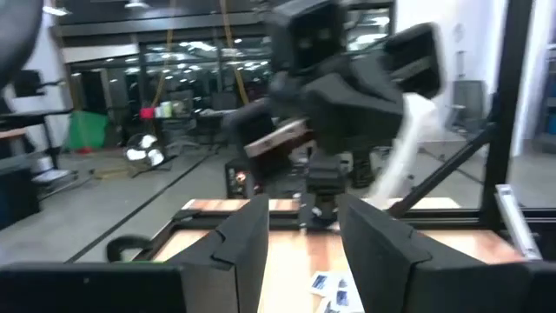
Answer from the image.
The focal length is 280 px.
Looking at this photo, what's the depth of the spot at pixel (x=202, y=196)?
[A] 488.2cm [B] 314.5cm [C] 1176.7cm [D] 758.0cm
B
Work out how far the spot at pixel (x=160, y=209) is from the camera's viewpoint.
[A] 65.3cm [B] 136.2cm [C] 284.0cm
C
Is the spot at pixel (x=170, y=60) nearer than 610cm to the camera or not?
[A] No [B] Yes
B
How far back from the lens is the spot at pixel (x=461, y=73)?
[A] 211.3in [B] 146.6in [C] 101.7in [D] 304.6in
B
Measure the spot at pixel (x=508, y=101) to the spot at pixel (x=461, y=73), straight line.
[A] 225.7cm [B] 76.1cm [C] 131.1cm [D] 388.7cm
D
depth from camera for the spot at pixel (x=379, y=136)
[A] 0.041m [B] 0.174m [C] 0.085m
B
